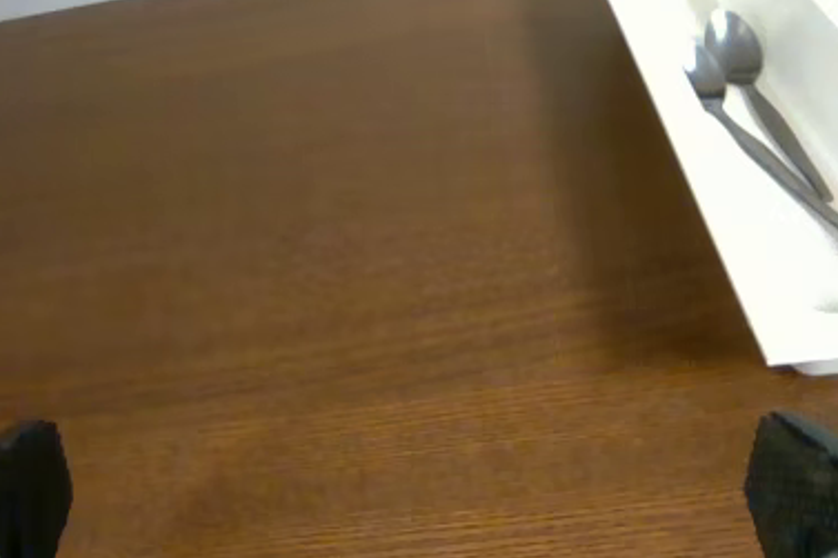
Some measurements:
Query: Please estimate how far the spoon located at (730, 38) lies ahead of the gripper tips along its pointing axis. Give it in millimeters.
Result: 299
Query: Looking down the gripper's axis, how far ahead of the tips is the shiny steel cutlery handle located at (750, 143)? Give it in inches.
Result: 9.7
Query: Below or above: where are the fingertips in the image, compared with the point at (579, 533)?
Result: above
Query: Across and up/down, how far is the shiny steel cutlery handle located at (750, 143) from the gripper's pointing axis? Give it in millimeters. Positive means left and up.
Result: [-159, -54]
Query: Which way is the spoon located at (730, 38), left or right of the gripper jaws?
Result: right
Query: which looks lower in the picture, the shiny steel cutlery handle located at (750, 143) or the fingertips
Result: the fingertips
